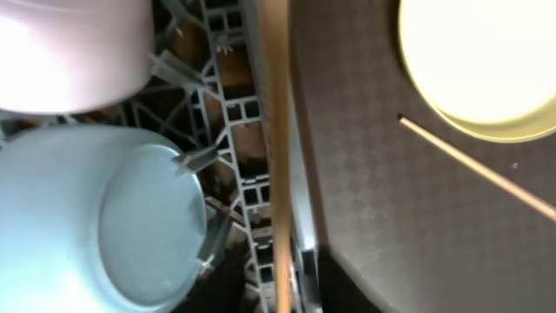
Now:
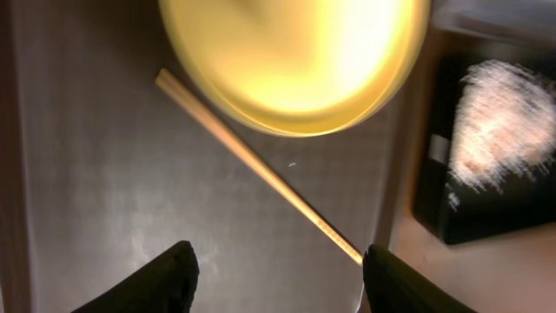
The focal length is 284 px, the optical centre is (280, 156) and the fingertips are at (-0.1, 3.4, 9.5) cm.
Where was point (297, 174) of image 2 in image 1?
[521, 172]
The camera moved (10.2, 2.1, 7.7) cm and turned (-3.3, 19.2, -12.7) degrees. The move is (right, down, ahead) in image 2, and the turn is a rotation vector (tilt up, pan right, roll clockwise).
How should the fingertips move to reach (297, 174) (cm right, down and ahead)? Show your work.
Match in image 1: (521, 172)
Lens distortion: small
Corrected for the turn = (521, 172) rotated by (3.3, -19.2, 12.7) degrees = (384, 188)
Shift in x = 384 − 297 = 87 px
Pixels from centre = 384 − 280 = 104 px
Depth = (focal length × move right − pixels from centre × move ahead) / shift = (284 × 10.2 − 104 × 7.7) / 87 = (2896.8 − 800.8) / 87 = 2096 / 87 = 24.1 cm
Right of the camera = (x − centre x) × depth / focal length = (297 − 280) × 24.1 / 284 = 1.4 cm
Down from the camera = (y − centre y) × depth / focal length = (174 − 156) × 24.1 / 284 = 1.5 cm
From the fingertips = (right, down, depth) − fingertips = (1.4, 1.5, 24.1) − (-0.1, 3.4, 9.5) = (1.5, -1.9, 14.6) cm
Between the fingers? no
